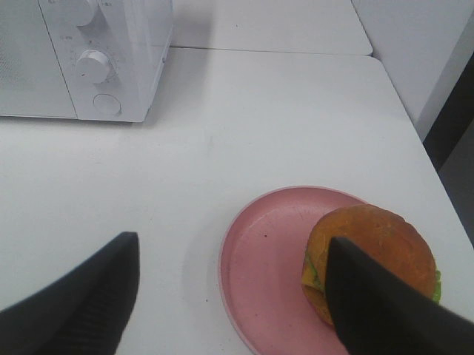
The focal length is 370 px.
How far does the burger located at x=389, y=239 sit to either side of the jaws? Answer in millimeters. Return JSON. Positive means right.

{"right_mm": 122}

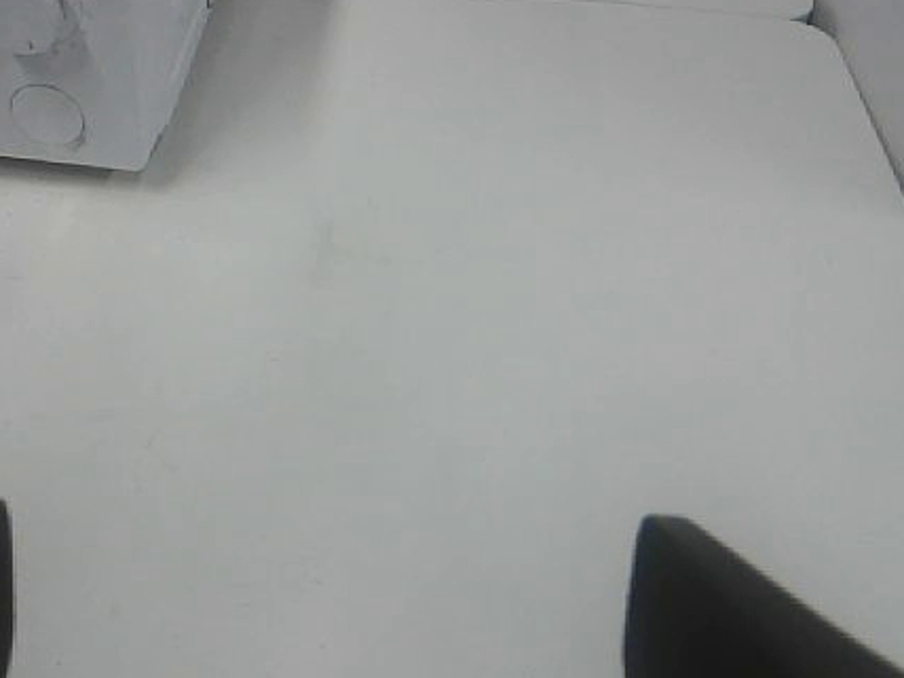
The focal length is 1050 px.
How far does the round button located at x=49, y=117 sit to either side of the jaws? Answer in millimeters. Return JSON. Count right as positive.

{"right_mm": -128}

